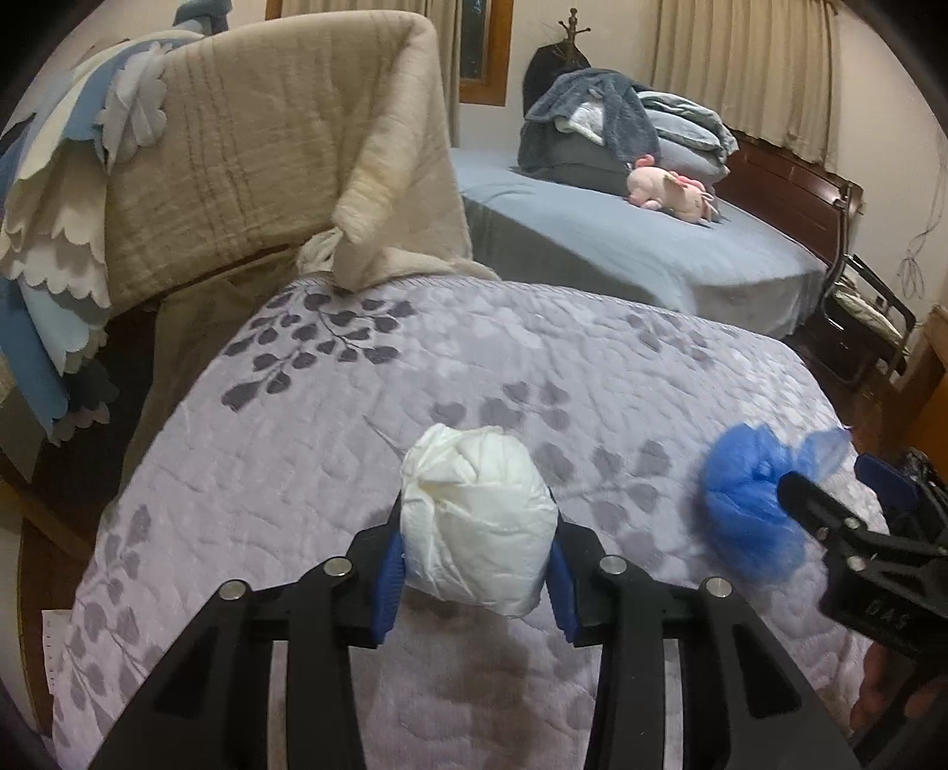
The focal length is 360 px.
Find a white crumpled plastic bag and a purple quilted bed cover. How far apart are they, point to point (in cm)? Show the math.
White crumpled plastic bag: pixel (477, 522), depth: about 9.1 cm
Purple quilted bed cover: pixel (356, 427), depth: about 19.5 cm
Offset in the image plane: about 6.9 cm
Depth offset = 19.5 - 9.1 = 10.4 cm
Straight-line distance = sqrt(offset in the image plane^2 + depth offset^2) = sqrt(6.9^2 + 10.4^2) = 12.5 cm
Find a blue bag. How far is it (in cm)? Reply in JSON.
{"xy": [753, 498], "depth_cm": 13.3}
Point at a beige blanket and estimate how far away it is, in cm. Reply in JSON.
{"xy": [267, 154], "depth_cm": 24.9}
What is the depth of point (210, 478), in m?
0.159
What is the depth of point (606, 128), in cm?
92.4
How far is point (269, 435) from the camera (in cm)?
18.5
